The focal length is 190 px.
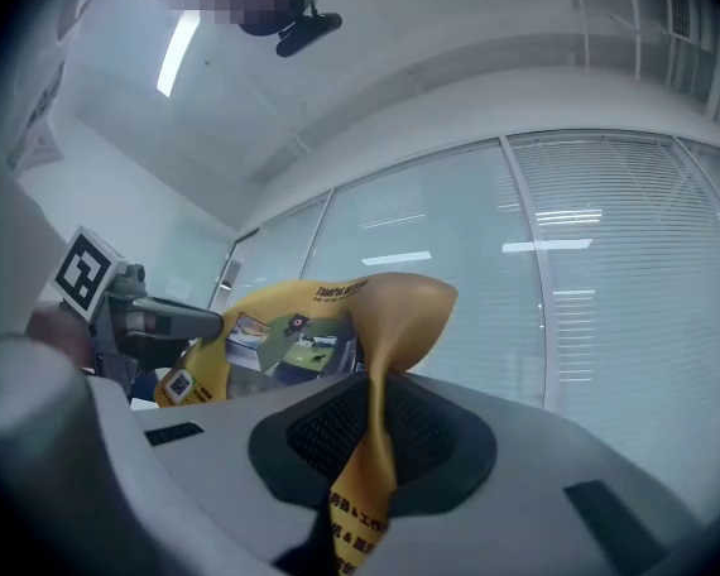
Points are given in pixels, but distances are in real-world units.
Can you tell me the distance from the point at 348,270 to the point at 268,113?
2.224 meters

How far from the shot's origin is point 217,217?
2272 mm

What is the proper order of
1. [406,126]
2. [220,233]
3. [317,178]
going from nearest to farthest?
[406,126], [317,178], [220,233]

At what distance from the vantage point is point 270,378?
189mm

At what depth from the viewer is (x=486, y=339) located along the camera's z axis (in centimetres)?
43.6

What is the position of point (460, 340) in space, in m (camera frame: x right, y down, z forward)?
(0.275, 0.149, 0.479)

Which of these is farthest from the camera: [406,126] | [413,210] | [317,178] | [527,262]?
[317,178]

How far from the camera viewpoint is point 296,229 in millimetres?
1352

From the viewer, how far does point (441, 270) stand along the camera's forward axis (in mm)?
587

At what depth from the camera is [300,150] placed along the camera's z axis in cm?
210.1

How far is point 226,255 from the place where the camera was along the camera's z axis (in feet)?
7.809

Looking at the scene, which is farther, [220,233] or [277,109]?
[220,233]

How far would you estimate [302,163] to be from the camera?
2.044m

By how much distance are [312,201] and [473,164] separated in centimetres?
114.4

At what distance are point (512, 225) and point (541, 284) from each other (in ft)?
0.730

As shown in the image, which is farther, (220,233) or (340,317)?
(220,233)

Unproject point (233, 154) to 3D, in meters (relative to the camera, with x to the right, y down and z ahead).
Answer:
(-1.835, -1.826, 2.092)

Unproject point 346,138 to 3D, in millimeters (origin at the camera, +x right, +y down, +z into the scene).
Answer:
(-165, -1517, 1625)

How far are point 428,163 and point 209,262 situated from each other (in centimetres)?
272.1

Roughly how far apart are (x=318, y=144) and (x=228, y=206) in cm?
157.8

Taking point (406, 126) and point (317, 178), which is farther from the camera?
point (317, 178)

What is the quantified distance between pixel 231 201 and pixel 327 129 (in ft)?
5.694

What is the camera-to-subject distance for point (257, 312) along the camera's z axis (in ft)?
0.747
